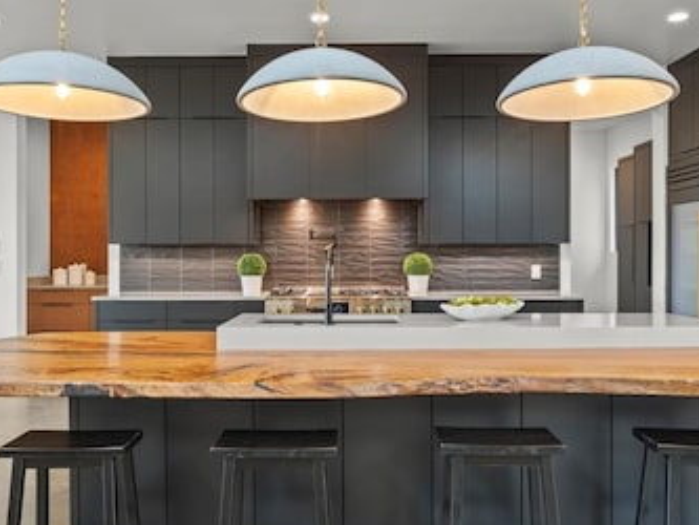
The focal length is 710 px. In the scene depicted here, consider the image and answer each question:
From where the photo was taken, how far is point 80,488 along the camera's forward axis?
2.71 metres

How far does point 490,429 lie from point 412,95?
334 centimetres

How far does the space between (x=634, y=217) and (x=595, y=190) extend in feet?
4.34

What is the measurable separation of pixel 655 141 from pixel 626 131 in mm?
1882

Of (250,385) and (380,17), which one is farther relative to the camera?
(380,17)

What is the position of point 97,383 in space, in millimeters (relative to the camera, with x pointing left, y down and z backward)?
(724, 346, -2021)

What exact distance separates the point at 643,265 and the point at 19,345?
19.8 feet

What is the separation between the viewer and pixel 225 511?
2.15 metres

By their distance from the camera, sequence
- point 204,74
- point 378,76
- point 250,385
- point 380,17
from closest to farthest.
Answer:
point 250,385, point 378,76, point 380,17, point 204,74

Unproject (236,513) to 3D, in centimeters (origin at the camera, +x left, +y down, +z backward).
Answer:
(41, 90, -253)

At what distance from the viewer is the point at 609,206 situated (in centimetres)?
842

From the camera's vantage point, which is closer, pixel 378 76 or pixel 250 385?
pixel 250 385

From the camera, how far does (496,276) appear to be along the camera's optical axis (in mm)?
5725

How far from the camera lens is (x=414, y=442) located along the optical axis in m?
2.66

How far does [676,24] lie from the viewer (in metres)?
4.81

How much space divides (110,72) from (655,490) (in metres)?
2.53

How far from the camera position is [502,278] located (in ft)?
18.8

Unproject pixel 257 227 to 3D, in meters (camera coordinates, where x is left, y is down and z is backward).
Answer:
(0.74, -0.28, -5.60)

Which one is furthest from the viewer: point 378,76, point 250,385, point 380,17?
point 380,17

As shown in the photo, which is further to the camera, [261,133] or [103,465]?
[261,133]

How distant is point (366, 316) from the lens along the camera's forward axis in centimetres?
317

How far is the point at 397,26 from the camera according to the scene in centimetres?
483

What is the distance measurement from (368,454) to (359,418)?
0.14 m
